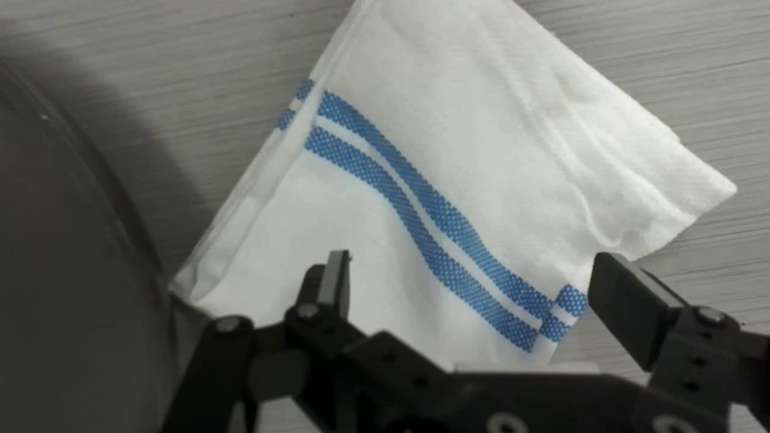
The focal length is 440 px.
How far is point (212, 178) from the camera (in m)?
0.192
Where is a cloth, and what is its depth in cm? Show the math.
Location: (461, 160)
Edges: (287, 111), (586, 305)
Size in pixels = sqrt((586 - 287)^2 + (305 - 111)^2) = 356 px
Actual size: about 14.8 cm
Depth = focal length * actual size / size in pixels = 440 * 14.8 / 356 = 18.3 cm
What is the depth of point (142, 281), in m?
0.160
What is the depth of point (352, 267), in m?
0.190
